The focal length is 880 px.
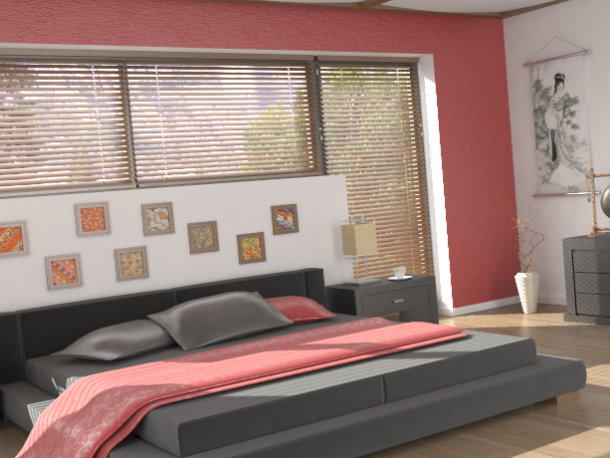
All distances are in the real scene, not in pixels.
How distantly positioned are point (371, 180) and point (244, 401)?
3.68 metres

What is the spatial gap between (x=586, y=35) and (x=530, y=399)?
3654 millimetres

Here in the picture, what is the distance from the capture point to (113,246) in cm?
551

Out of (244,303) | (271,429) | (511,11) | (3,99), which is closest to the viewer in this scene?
(271,429)

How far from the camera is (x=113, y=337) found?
4.73 m

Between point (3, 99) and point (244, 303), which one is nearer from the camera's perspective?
point (244, 303)

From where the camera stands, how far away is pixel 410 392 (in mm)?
3794

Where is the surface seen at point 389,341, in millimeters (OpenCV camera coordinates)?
(407, 539, 4227)

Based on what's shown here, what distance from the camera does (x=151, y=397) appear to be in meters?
3.57

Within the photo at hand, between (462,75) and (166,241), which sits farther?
(462,75)

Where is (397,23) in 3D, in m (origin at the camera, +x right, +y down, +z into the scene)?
(0.71, -1.58, 6.77)

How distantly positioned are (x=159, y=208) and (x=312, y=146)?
1410mm

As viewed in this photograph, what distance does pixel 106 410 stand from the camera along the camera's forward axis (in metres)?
3.62

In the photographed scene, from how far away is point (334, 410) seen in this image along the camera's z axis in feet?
11.8

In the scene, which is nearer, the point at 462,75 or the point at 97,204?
the point at 97,204

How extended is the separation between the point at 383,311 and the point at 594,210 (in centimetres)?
171

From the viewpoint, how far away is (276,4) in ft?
19.5

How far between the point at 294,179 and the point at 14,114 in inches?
71.8

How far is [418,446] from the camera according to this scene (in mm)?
3684

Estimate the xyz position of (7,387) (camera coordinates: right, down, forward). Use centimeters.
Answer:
(-159, 85, 490)

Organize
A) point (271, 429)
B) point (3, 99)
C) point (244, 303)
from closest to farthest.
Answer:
1. point (271, 429)
2. point (244, 303)
3. point (3, 99)

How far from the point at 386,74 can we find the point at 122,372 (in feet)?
12.0

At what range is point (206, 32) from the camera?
5.95 m
